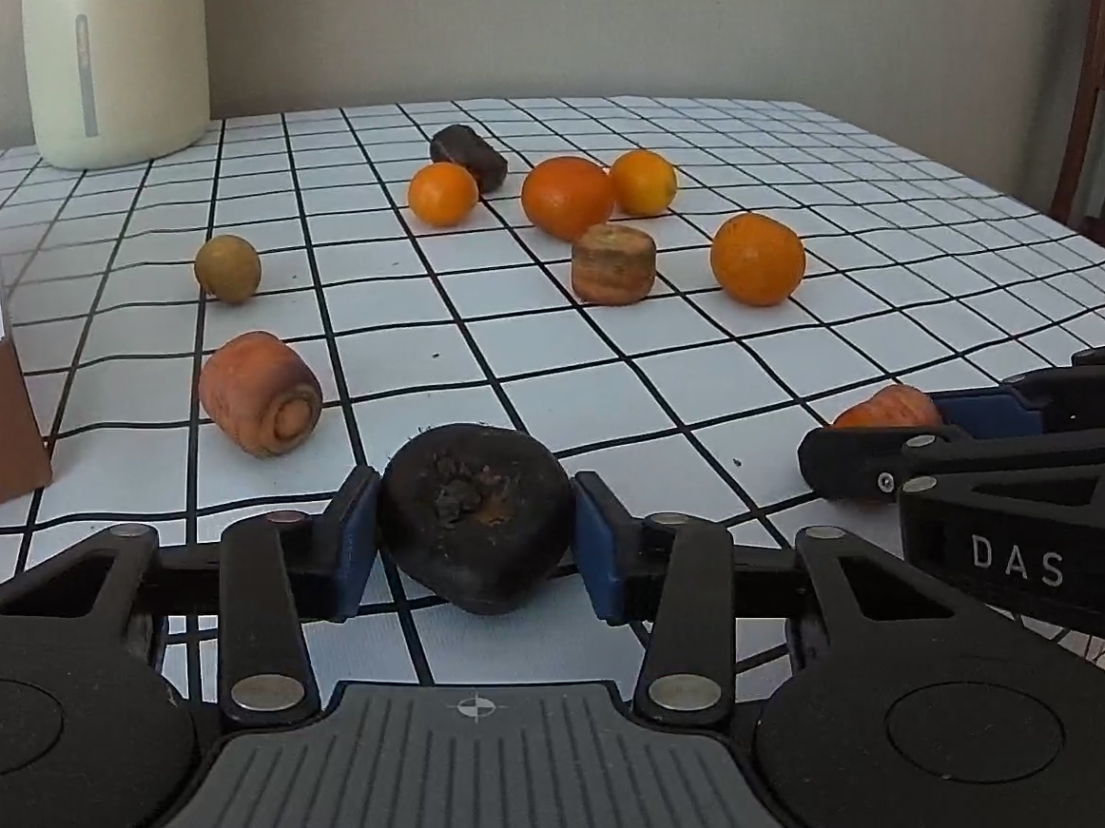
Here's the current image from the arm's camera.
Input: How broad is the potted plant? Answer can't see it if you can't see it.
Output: can't see it
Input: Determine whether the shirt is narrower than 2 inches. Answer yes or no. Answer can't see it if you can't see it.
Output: can't see it
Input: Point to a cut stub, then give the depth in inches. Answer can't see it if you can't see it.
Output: (610, 262), 10.4 inches
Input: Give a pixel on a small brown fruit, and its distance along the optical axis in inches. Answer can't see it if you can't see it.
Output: (226, 269), 10.1 inches
